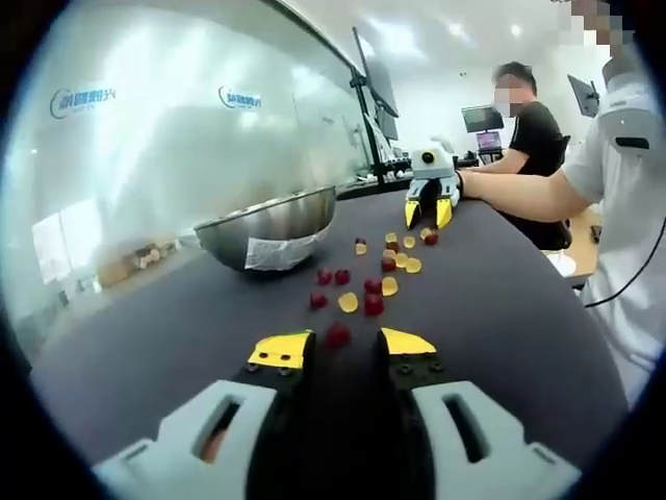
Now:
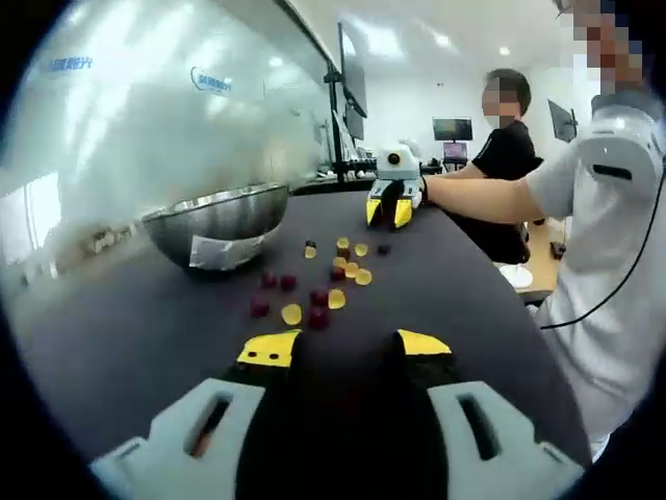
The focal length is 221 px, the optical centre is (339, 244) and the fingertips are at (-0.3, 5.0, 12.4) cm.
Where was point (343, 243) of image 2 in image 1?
[391, 237]
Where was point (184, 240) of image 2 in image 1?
[239, 243]
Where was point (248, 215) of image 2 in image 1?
[299, 216]
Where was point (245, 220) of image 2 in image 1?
[296, 221]
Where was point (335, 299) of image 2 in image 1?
[388, 286]
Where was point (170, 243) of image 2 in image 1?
[224, 247]
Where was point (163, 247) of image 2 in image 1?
[217, 252]
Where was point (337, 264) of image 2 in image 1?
[388, 255]
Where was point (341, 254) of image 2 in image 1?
[390, 247]
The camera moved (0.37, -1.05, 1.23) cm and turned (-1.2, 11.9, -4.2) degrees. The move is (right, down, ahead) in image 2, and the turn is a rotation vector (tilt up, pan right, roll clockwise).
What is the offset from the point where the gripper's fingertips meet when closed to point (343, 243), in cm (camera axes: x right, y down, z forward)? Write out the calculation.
Match in image 1: (391, 237)
Lens distortion: small
Corrected for the turn = (391, 237) rotated by (1.2, -11.9, 4.2) degrees = (345, 235)
Parallax in y = 235 − 243 = -8 px, too small to triangulate
Depth ≈ 29.1 cm
Right of the camera = (x − centre x) × depth / focal length = (343 − 339) × 29.1 / 221 = 0.5 cm
Down from the camera = (y − centre y) × depth / focal length = (243 − 244) × 29.1 / 221 = -0.1 cm
Offset = (right, down, depth) − fingertips = (0.5, -0.1, 29.1) − (-0.3, 5.0, 12.4) = (0.8, -5.1, 16.7) cm
Between the fingers? no
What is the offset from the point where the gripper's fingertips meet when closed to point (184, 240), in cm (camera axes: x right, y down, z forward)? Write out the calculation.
Match in image 1: (239, 243)
Lens distortion: large, but it mostly cancels out here
Corrected for the turn = (239, 243) rotated by (1.2, -11.9, 4.2) degrees = (178, 228)
Parallax in y = 228 − 240 = -12 px
Pixels from centre = 228 − 244 = -16 px
Depth = (focal length × move down − pixels from centre × move ahead) / parallax = (221 × (-1.05) − (-16) × 1.23) / (-12) = (-232.05 − (-19.68)) / (-12) = -212.37 / (-12) = 17.7 cm
Right of the camera ≈ -15.2 cm
Down from the camera ≈ -0.5 cm
Offset = (right, down, depth) − fingertips = (-15.2, -0.5, 17.7) − (-0.3, 5.0, 12.4) = (-14.9, -5.5, 5.3) cm
Between the fingers? no
